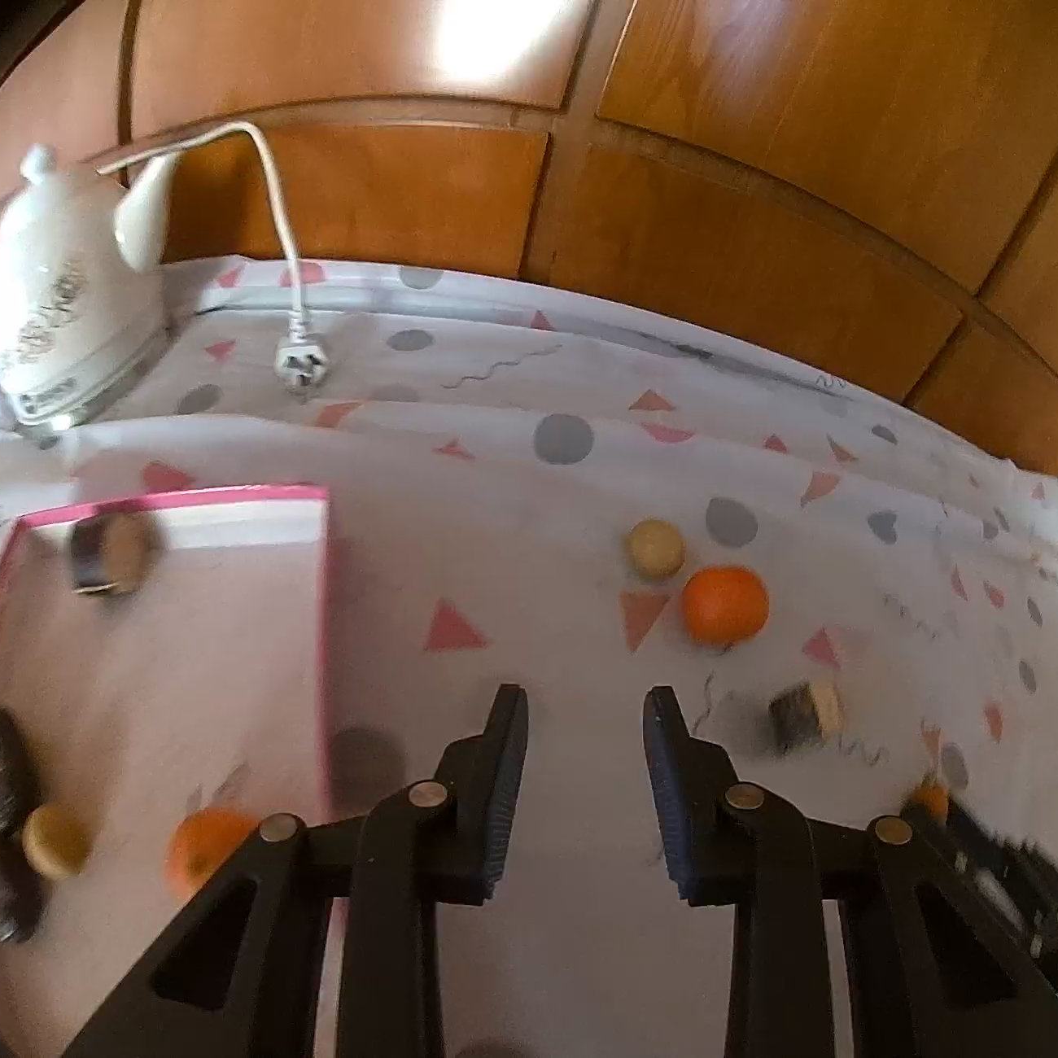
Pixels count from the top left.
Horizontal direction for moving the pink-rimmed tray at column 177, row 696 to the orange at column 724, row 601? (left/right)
right
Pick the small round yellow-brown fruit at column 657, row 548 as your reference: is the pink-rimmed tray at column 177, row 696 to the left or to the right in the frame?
left
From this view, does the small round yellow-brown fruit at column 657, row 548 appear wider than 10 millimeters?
yes
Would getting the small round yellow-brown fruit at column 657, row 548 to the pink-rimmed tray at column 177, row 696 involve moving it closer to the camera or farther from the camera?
closer
